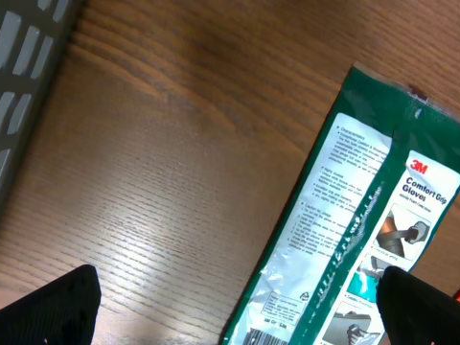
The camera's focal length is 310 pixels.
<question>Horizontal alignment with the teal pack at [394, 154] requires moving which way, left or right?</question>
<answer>Right.</answer>
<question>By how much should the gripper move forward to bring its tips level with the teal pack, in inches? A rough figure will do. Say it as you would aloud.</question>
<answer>Seven inches.</answer>
